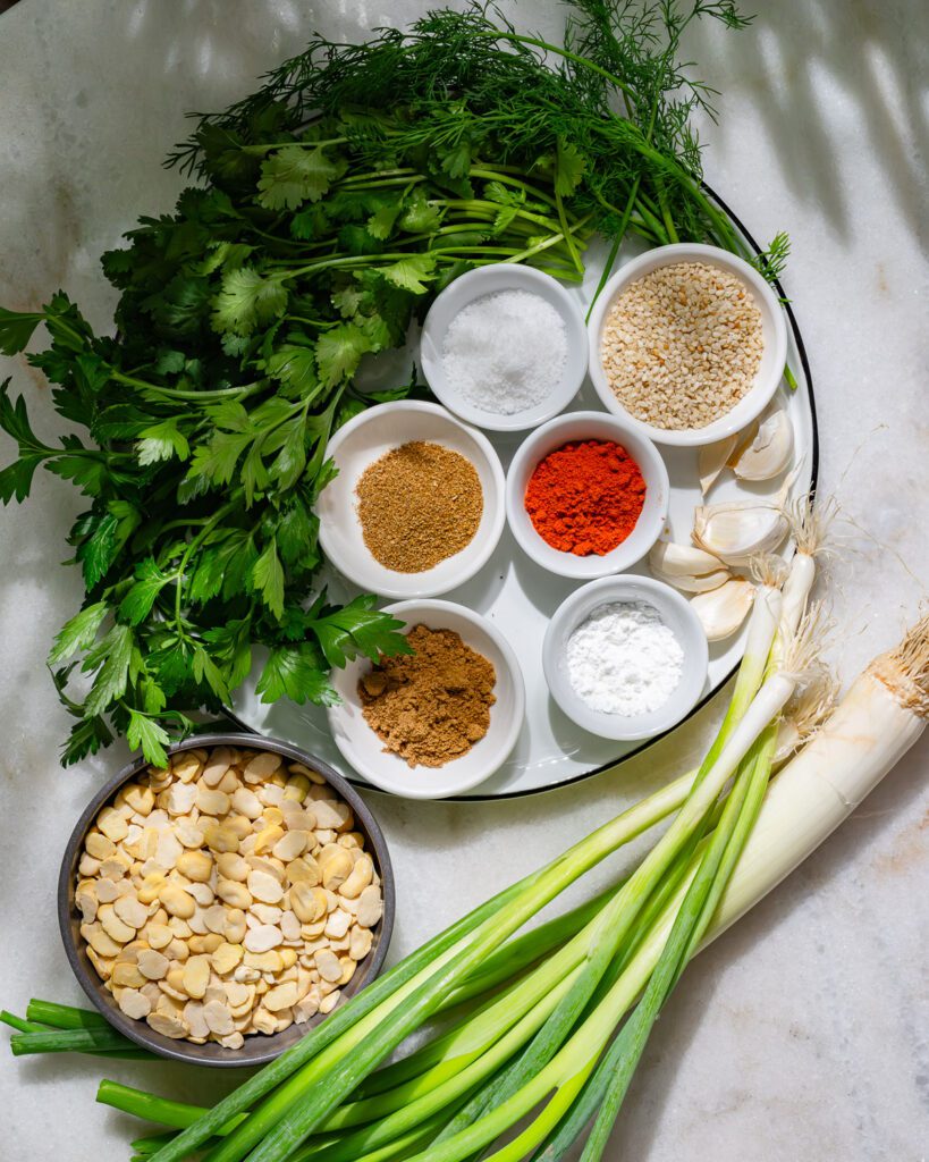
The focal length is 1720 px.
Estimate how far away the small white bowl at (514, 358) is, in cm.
68.2
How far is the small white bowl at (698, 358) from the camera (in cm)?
68.2
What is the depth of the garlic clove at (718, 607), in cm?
68.8
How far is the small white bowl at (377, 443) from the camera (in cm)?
68.6
